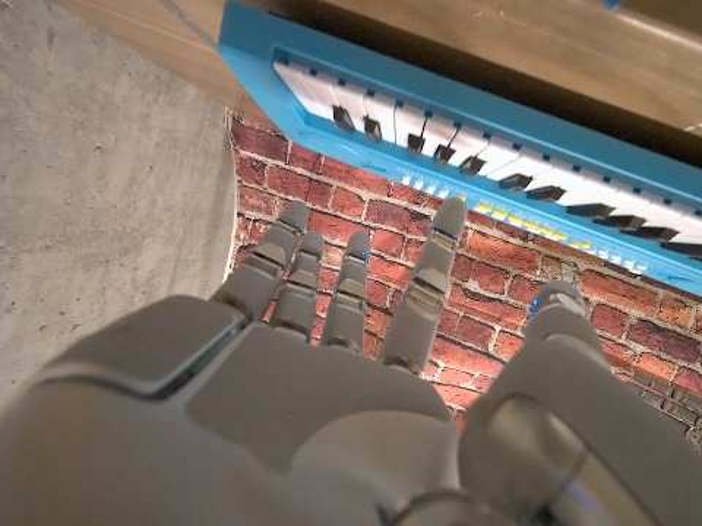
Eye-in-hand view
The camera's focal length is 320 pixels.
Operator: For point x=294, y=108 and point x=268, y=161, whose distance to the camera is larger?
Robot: Point x=268, y=161
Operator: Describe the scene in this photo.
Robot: A grey robotic hand with its fingers extended reaches towards a blue keyboard with black and white keys. Beneath the hand is a surface with a red brick pattern. A rough grey surface is on the left, and brown wood-like material runs along the top.
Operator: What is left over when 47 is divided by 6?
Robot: 5
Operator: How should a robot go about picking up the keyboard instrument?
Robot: Grip it firmly by its solid casing and keep it level, without pulling on the keys.
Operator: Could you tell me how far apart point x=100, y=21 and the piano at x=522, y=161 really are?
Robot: ~48.3 centimetres
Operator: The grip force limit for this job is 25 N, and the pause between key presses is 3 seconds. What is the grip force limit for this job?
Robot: 25 N
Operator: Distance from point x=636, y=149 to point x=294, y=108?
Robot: ~19.0 centimetres
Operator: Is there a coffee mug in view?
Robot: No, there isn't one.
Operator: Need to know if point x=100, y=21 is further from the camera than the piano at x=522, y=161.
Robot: Yep
